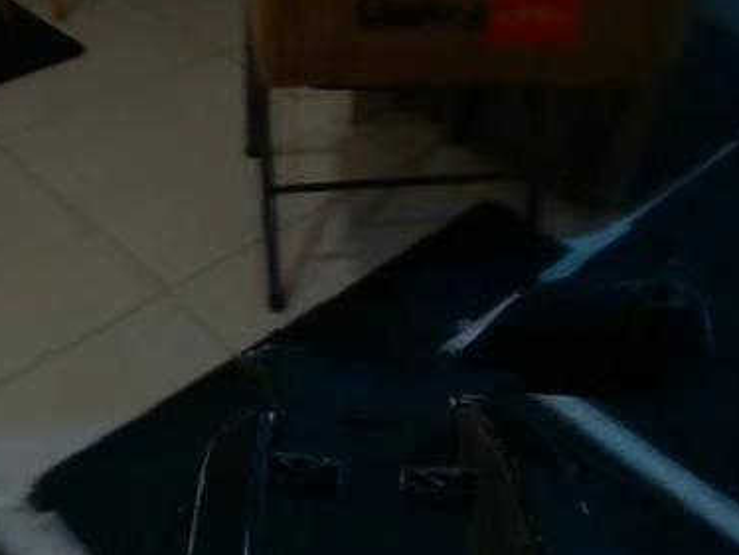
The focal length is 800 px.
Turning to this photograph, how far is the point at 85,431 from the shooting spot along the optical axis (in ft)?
3.199

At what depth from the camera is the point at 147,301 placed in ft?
3.789

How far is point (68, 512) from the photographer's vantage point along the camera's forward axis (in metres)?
0.886

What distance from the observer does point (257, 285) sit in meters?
1.192

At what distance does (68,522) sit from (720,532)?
0.737m

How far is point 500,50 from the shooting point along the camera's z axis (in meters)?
0.881

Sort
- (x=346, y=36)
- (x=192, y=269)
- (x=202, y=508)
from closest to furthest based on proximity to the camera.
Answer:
(x=202, y=508) → (x=346, y=36) → (x=192, y=269)

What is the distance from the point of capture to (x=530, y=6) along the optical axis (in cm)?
85.7

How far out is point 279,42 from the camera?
835 millimetres

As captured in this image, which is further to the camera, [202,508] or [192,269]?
[192,269]

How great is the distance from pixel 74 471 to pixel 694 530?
719 millimetres

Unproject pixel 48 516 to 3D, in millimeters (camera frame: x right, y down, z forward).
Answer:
(-367, 273, 884)

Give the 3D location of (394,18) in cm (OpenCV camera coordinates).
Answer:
(2.3, -26.3, 83.9)

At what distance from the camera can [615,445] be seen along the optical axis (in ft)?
3.305

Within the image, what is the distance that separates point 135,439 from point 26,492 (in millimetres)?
139

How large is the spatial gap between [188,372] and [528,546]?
3.336 ft

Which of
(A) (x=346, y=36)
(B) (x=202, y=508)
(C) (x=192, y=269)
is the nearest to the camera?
(B) (x=202, y=508)

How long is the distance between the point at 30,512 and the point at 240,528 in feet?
3.035

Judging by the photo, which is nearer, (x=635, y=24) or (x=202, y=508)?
(x=202, y=508)

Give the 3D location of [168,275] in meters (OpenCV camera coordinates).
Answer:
(-0.303, -0.003, 1.197)

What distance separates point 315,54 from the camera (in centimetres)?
84.9

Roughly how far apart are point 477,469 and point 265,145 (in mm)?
1013
